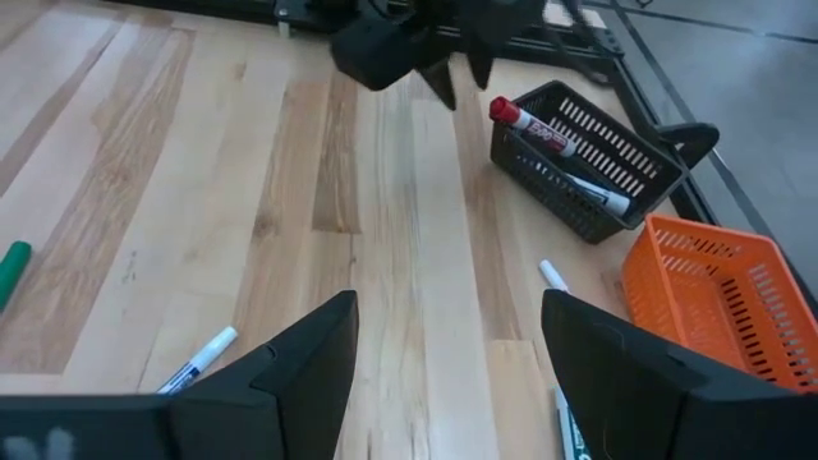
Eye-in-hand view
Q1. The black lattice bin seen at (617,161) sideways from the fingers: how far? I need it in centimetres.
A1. Right 19.4 centimetres.

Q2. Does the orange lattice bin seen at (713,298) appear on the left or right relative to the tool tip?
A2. Right.

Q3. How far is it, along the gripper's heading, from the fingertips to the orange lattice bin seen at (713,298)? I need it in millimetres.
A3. 219 millimetres.

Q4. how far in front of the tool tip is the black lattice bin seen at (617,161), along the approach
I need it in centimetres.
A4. 31.2 centimetres.

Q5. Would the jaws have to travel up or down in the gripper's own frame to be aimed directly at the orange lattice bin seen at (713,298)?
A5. Down.

